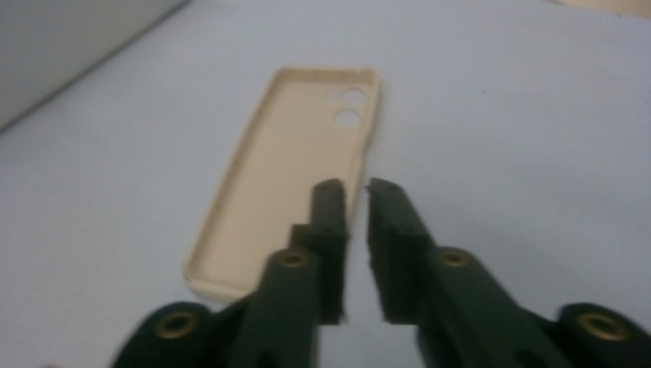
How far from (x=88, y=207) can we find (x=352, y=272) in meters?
0.18

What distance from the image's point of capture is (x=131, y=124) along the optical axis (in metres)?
0.26

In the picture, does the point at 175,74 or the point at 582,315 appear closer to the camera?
the point at 582,315

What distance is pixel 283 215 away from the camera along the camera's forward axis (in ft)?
0.63

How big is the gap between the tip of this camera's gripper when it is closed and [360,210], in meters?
0.07

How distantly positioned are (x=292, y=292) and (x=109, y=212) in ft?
0.68

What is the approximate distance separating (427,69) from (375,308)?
0.551 ft

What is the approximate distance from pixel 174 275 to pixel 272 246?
0.06 metres

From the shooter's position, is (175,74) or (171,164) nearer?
(171,164)

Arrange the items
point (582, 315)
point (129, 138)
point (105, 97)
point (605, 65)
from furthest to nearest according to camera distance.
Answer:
point (105, 97) > point (129, 138) > point (605, 65) > point (582, 315)

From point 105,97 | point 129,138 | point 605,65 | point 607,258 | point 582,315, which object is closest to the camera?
point 582,315

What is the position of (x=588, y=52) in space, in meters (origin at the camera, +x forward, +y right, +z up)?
(0.216, 0.172, 0.086)

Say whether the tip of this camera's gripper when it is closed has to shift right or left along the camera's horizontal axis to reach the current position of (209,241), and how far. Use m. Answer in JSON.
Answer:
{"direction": "left", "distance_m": 0.075}

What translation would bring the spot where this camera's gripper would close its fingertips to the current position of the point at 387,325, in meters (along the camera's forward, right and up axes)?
(0.039, 0.020, -0.058)

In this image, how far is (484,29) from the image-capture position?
0.25 m

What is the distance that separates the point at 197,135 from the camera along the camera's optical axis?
0.24 meters

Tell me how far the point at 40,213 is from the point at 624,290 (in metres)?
0.33

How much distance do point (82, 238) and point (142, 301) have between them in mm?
68

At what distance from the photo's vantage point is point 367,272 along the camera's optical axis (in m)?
0.17

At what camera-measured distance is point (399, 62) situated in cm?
24.5

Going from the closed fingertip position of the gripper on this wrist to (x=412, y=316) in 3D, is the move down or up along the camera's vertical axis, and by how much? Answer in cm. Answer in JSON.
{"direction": "down", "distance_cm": 2.4}

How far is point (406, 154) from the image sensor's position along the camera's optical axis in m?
0.20

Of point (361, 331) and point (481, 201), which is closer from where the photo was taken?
point (361, 331)

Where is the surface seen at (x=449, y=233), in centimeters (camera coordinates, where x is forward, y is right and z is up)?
(16.9, 6.3, -2.5)

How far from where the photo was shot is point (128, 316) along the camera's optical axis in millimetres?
176

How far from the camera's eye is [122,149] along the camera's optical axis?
245 mm

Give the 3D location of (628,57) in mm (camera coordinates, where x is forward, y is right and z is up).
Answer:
(208, 190, 79)
